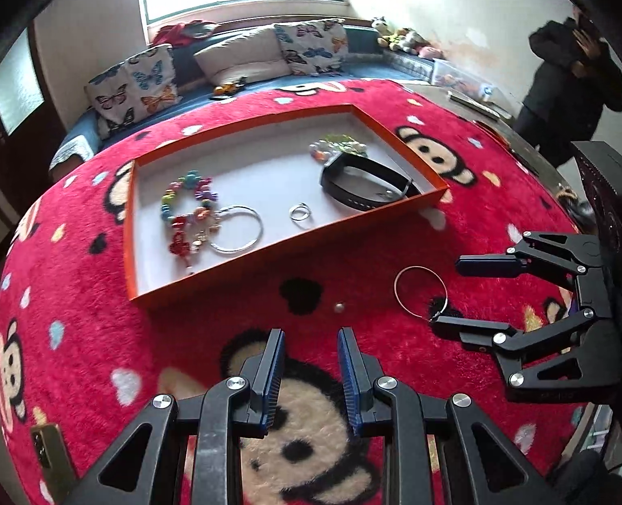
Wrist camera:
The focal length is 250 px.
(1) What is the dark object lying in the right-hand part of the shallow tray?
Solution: A black band-like strap
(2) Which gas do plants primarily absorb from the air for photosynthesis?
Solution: Carbon dioxide
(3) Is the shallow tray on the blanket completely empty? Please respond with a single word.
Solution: No
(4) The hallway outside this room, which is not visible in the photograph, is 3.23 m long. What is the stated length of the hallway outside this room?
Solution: 3.23 m
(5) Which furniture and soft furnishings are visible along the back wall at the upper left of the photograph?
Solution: Blue sofa, patterned cushions
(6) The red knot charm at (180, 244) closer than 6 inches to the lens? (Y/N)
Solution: N
